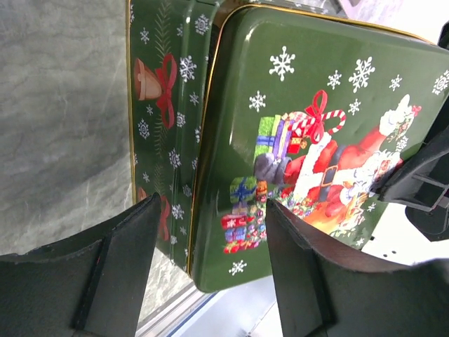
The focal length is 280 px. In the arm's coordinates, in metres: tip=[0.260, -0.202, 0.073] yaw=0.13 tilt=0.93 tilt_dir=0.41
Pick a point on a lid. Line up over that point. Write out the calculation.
Lid: at (309, 134)
Where the gripper would land: (212, 202)
Error right in the image: about 0.048 m
Error up in the image: about 0.032 m
Image right, in the arm's axes = (cos(yaw), sin(yaw)) = (cos(0.13), sin(0.13)) = (0.992, 0.130)
Image up, in the arm's axes = (-sin(yaw), cos(yaw)) = (-0.130, 0.992)
Move = error right * image right + error up * image up = 0.048 * (0.992, 0.130) + 0.032 * (-0.130, 0.992) = (0.043, 0.038) m
Target = tip + move = (0.260, -0.202) + (0.043, 0.038) = (0.303, -0.164) m
Distance to move = sqrt(0.043^2 + 0.038^2) = 0.057 m
Lined up to begin with (within 0.02 m)? 0.057 >= 0.02, so no
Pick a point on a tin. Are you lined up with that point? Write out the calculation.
Tin: at (158, 105)
Where the gripper would land: (212, 202)
Error right in the image: about 0.001 m
Error up in the image: about 0.046 m
Image right, in the arm's axes = (cos(yaw), sin(yaw)) = (cos(0.13), sin(0.13)) = (0.992, 0.130)
Image up, in the arm's axes = (-sin(yaw), cos(yaw)) = (-0.130, 0.992)
Move = error right * image right + error up * image up = 0.001 * (0.992, 0.130) + 0.046 * (-0.130, 0.992) = (-0.005, 0.046) m
Target = tip + move = (0.260, -0.202) + (-0.005, 0.046) = (0.255, -0.156) m
Distance to move = sqrt((-0.005)^2 + 0.046^2) = 0.046 m
Lined up (within 0.02 m)? 0.046 >= 0.02, so no
